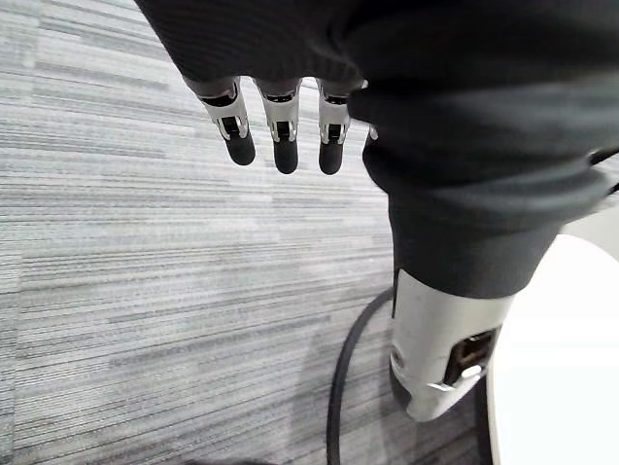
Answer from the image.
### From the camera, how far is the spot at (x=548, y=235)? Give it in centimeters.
6.0

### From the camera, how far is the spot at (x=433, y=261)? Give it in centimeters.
6.5

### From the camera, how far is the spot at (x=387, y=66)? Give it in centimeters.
5.3

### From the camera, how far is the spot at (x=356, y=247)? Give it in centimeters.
47.3

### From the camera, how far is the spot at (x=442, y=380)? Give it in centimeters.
8.3

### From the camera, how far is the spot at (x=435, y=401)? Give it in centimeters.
8.9

